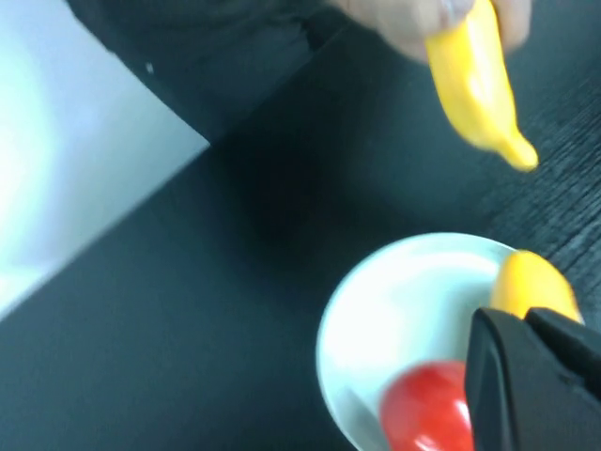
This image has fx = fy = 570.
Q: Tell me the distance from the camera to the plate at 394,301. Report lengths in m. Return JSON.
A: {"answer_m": 0.437}
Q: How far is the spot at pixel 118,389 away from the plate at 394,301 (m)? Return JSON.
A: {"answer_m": 0.247}
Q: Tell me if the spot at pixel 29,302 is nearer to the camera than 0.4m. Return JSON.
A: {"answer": false}
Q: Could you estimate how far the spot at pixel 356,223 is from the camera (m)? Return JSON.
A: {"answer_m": 0.491}
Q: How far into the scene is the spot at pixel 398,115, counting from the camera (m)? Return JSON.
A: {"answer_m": 0.526}
